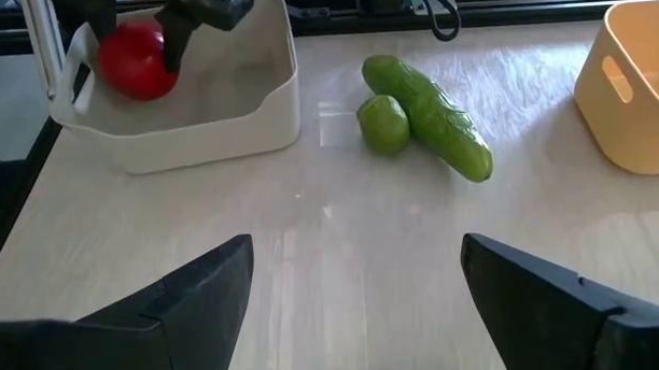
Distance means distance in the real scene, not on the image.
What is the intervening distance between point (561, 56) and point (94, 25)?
47.2cm

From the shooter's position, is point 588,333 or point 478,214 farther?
point 478,214

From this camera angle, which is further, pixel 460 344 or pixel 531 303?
pixel 460 344

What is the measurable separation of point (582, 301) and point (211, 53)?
1.356 ft

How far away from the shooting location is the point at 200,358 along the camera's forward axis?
0.072 meters

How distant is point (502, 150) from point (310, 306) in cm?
22.5

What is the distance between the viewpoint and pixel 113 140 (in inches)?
11.67

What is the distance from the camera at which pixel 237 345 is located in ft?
0.826

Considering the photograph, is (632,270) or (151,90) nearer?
(632,270)

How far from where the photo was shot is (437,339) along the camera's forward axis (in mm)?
246

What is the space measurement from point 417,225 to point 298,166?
12.1 centimetres

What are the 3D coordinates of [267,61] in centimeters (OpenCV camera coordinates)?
(-7.1, -14.0, 39.8)

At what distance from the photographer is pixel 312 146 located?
342 millimetres

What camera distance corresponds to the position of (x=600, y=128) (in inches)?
12.27

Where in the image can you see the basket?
[238, 113]

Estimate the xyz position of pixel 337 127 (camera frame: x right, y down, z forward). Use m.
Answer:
(0.008, -0.058, 0.353)

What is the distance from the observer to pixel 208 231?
301 millimetres

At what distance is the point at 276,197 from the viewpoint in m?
0.315
